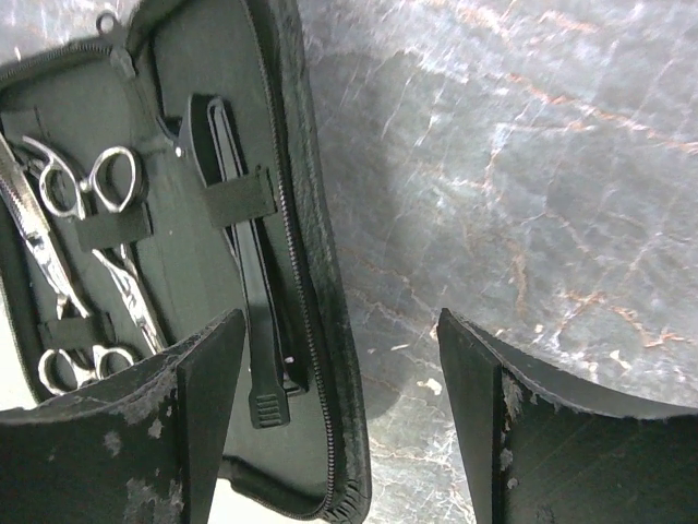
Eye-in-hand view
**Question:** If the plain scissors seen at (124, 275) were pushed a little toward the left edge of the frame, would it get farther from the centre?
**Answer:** yes

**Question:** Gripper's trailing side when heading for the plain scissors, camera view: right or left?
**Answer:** right

